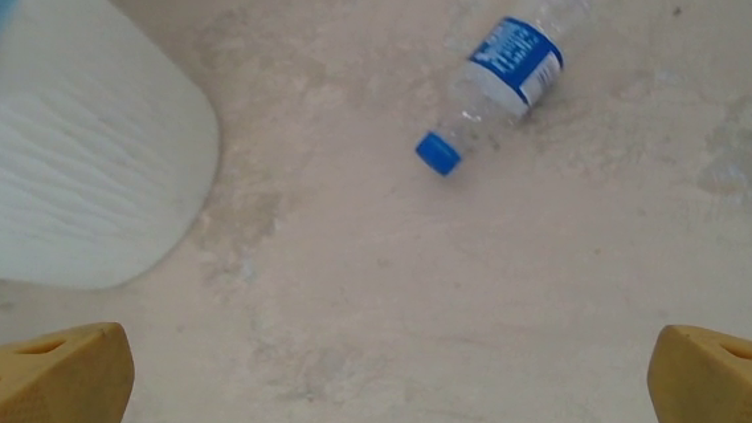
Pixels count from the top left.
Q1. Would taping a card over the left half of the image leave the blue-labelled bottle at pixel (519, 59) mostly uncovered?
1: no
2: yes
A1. 2

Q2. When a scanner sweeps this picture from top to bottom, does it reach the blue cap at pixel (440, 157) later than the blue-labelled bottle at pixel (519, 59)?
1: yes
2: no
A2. 1

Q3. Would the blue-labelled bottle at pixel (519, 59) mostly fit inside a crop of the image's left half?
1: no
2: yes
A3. 1

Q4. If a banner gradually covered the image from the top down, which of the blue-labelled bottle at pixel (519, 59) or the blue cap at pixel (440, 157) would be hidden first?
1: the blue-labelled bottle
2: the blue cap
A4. 1

